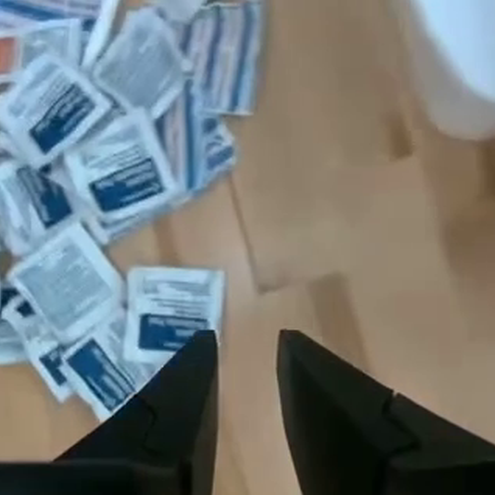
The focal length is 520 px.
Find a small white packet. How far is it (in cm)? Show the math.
Position in the image: (66, 279)
Opposite edges: (41, 247), (98, 321)
Size in the image = sqrt((98 - 41)^2 + (321 - 247)^2) = 93 px
Physical size ≈ 5.0 cm
Distance = focal length * physical size / size in the image = 520 * 5.0 / 93 = 28.0 cm
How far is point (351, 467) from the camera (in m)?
0.069
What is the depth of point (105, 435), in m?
0.064
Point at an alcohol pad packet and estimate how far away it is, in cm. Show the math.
Position in the image: (52, 105)
Opposite edges: (14, 142), (82, 75)
Size in the image = sqrt((82 - 14)^2 + (142 - 75)^2) = 95 px
Physical size ≈ 4.9 cm
Distance = focal length * physical size / size in the image = 520 * 4.9 / 95 = 26.8 cm
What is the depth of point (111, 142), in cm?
25.7
